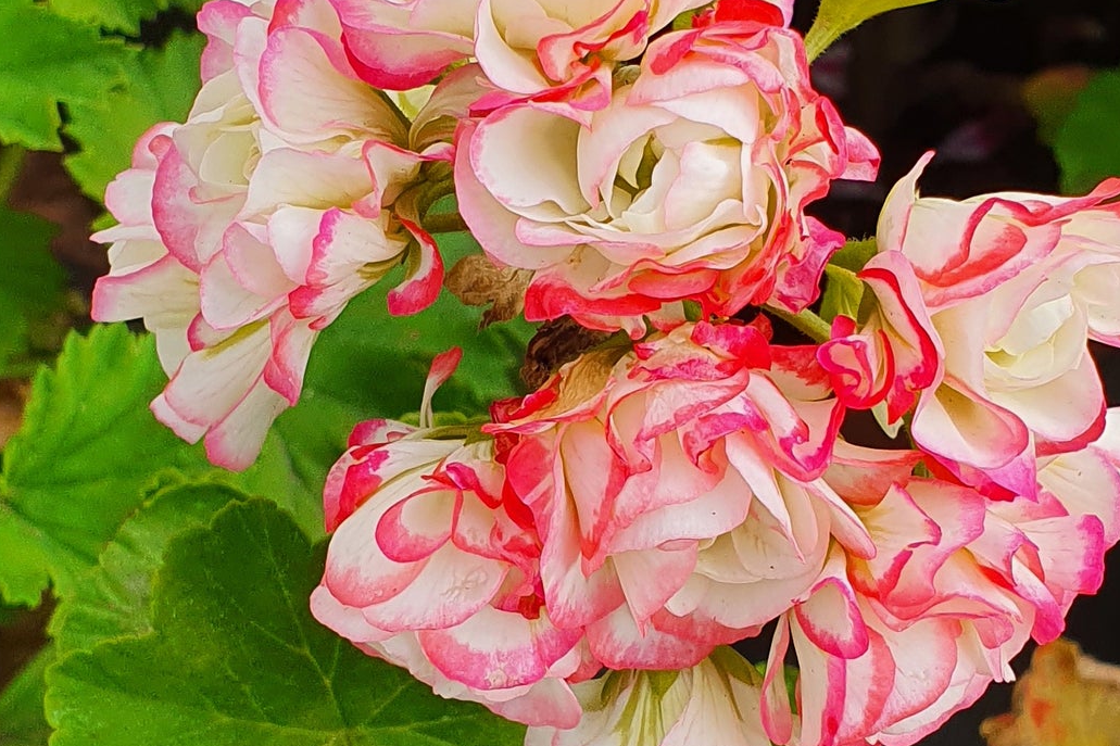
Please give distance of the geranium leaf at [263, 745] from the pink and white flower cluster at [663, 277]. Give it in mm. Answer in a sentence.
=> It comes to 86 millimeters.
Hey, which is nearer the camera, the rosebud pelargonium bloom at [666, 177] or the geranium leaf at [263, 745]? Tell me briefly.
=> Going with the rosebud pelargonium bloom.
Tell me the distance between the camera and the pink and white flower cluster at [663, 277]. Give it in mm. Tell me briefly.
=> Maybe 277 millimeters.
